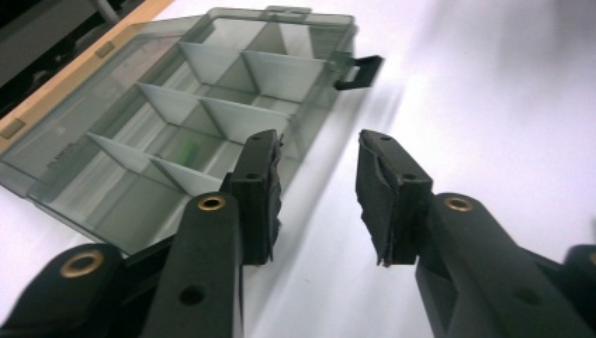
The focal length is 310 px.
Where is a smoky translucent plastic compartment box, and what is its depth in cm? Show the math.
Location: (152, 99)
Endpoints: (14, 191), (352, 45)
Span in pixels = sqrt((352 - 14)^2 + (191 - 45)^2) = 368 px
True span: about 27.0 cm
Depth = focal length * true span / span in pixels = 310 * 27.0 / 368 = 22.7 cm
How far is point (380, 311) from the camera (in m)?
0.14
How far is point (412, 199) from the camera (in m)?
0.08
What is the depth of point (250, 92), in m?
0.23
